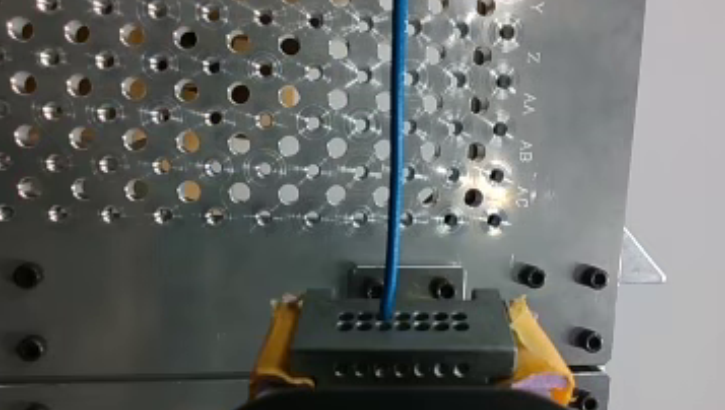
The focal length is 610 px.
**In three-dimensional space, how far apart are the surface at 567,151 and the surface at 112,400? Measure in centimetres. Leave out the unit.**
22.3

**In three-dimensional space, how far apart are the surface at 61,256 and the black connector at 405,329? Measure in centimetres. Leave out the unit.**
19.1

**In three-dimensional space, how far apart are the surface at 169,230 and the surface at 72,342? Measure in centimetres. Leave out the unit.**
6.1

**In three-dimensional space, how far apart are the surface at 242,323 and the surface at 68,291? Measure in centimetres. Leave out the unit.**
7.0

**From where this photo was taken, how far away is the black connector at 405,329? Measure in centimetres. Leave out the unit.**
11.0

